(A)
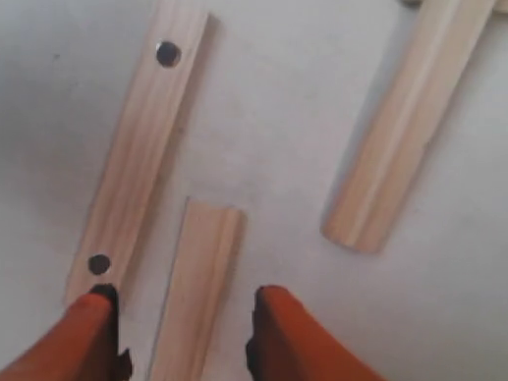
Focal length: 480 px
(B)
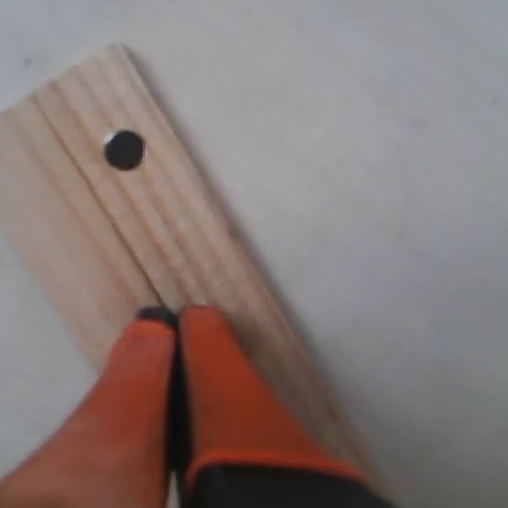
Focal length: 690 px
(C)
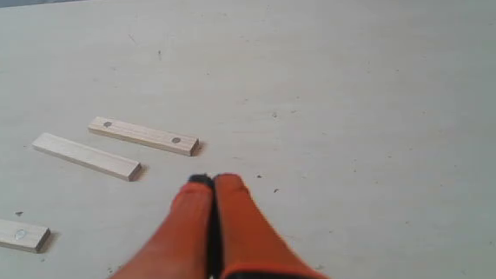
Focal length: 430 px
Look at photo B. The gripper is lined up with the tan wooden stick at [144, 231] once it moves six millimetres to the left and seventeen millimetres up.
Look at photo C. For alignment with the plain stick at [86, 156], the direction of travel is left.
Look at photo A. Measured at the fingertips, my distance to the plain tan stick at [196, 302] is forty-eight millimetres.
